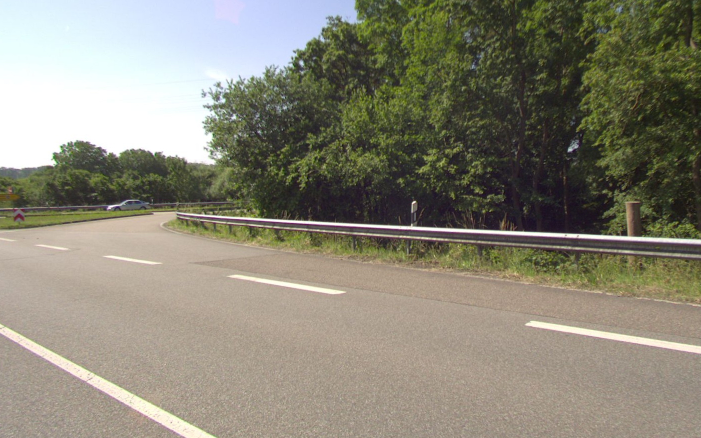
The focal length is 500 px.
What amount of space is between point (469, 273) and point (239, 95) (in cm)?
2169

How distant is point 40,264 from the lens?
1246 centimetres

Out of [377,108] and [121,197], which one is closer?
[377,108]

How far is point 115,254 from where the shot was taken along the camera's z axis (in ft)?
47.3

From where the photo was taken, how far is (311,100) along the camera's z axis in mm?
30588

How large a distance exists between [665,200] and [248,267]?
1489cm

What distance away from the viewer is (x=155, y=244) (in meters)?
17.5

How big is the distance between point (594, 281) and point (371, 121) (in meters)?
20.2

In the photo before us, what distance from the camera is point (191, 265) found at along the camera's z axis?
37.5 ft

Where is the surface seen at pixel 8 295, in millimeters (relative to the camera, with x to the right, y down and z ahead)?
(-5374, 1160, 8259)

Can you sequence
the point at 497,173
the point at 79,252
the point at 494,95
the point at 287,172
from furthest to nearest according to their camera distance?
the point at 287,172 > the point at 497,173 > the point at 494,95 > the point at 79,252

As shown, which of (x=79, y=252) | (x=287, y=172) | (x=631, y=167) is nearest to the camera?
(x=79, y=252)

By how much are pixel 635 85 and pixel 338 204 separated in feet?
52.3

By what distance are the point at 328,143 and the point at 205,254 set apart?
557 inches

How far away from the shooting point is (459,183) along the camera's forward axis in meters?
27.0

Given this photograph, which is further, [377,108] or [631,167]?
[377,108]

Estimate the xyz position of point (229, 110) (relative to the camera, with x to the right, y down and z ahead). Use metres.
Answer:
(-7.24, -6.36, 30.18)

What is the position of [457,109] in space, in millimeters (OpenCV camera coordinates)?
(5075, -5058, 23266)

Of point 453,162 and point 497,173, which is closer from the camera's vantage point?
point 497,173

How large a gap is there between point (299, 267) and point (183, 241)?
925cm

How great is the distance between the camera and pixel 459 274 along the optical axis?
30.6ft

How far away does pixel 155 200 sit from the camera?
77.5 m

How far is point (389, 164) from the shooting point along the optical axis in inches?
982
